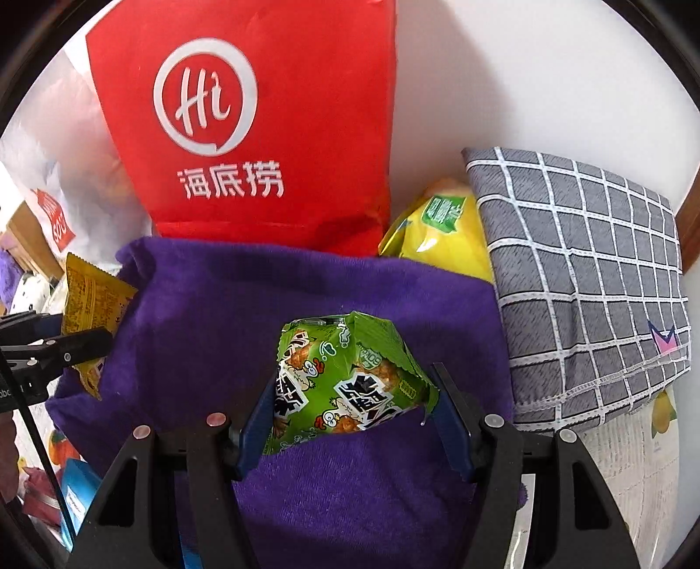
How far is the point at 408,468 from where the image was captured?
0.13 m

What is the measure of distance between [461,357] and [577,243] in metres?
0.15

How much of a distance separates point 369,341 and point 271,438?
0.196ft

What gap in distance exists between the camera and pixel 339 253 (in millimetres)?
201

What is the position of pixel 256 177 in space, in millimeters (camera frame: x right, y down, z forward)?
(-66, -80, 157)

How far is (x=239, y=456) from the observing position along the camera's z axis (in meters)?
0.06

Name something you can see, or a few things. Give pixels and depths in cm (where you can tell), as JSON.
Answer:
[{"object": "snack bag", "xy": [442, 236], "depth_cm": 18.7}, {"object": "checked cloth", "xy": [590, 270]}]

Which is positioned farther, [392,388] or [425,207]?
[425,207]

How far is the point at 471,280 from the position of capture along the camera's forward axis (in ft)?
0.56

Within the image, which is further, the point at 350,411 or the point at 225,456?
the point at 350,411

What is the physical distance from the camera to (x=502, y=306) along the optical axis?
0.505ft

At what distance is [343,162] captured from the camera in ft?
0.48

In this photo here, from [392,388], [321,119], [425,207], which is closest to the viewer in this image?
[392,388]

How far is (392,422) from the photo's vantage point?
14.7 centimetres

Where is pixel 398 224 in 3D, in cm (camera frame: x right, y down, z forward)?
(3.3, -5.6, 20.0)

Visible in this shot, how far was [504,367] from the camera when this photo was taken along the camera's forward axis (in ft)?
0.45

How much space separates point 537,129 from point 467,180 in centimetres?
9.7
